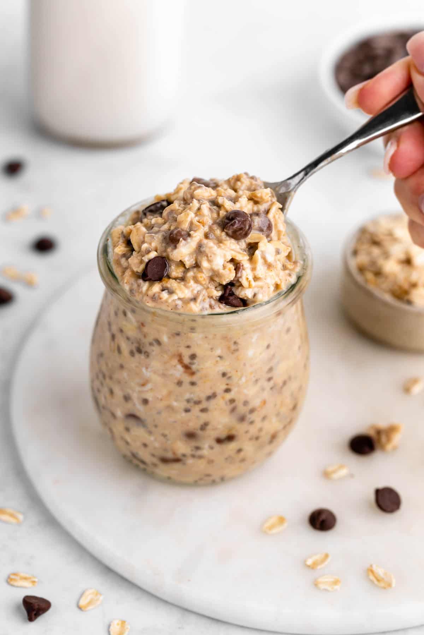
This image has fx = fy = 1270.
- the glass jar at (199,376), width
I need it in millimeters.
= 82
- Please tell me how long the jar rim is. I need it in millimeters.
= 77
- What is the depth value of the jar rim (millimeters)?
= 451
